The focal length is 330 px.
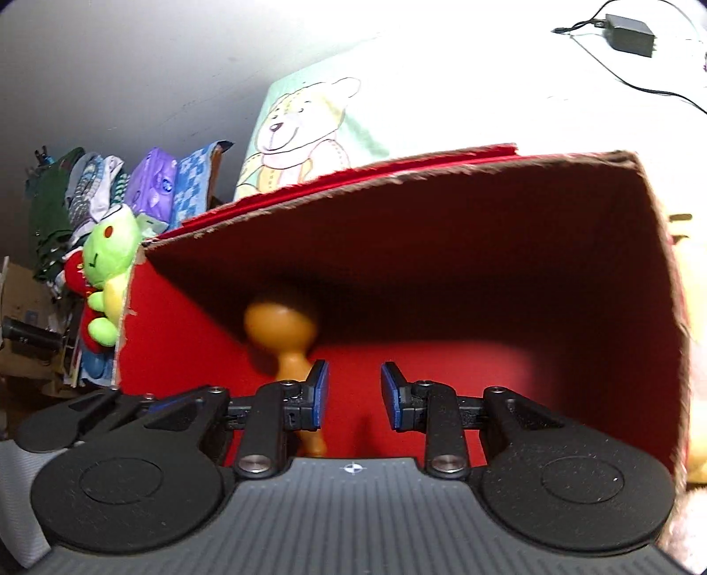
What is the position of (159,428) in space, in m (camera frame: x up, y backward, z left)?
(-0.034, -0.066, 0.048)

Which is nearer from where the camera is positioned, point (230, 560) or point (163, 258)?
point (230, 560)

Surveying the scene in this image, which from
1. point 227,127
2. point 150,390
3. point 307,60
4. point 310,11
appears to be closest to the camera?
point 150,390

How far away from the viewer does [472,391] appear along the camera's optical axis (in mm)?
169

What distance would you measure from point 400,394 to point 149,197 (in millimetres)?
462

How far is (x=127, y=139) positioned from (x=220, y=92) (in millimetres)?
263

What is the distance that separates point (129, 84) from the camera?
0.396 meters

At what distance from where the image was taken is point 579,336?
0.150m

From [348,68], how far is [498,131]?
23.0cm

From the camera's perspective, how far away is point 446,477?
0.180ft

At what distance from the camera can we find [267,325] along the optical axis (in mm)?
192

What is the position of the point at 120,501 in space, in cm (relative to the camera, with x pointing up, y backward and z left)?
(-3.6, -3.7, 4.0)

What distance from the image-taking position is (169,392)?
19.2cm

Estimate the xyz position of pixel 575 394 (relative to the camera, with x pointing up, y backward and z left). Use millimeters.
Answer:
(-56, -142, -117)

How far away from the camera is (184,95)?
0.444 meters

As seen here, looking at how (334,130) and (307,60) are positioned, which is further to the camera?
(307,60)

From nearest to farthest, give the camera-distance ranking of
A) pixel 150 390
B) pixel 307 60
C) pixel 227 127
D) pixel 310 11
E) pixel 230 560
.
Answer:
pixel 230 560, pixel 150 390, pixel 310 11, pixel 307 60, pixel 227 127

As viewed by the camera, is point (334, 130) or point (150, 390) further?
point (334, 130)

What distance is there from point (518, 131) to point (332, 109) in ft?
0.682

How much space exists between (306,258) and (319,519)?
14.9 cm

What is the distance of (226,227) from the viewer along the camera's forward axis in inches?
6.10

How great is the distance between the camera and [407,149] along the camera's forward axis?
275 mm

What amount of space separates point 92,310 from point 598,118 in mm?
642
